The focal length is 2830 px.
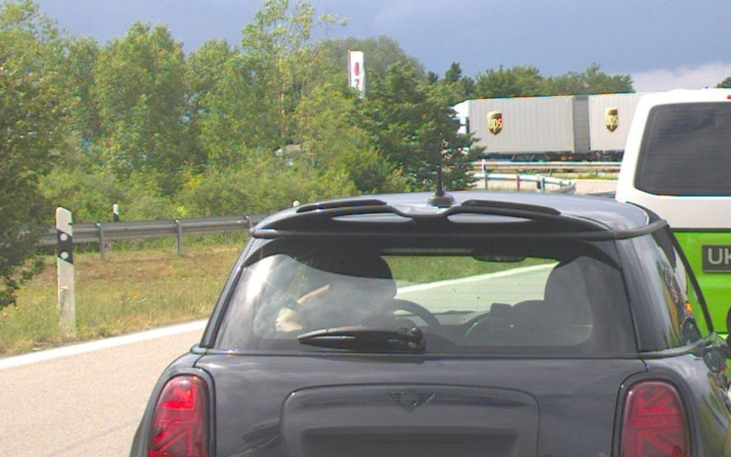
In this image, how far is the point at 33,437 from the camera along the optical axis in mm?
15552

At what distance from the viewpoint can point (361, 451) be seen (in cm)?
744

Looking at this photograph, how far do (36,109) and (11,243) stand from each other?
3063 millimetres

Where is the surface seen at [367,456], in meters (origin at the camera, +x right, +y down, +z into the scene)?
(0.01, 0.59, 7.35)

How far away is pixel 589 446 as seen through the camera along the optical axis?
7.22 meters

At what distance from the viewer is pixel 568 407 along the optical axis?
286 inches

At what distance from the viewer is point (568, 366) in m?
7.20

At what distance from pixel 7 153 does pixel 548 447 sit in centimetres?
2696

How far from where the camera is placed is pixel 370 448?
733cm

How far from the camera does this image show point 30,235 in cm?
3333

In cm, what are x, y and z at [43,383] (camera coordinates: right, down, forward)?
(-218, 104, 1926)

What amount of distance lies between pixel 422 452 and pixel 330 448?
0.87ft

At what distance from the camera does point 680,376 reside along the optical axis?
739 cm

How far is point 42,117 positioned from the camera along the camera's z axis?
34.2m

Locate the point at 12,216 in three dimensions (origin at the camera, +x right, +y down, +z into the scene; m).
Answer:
(-3.93, -0.13, 31.82)
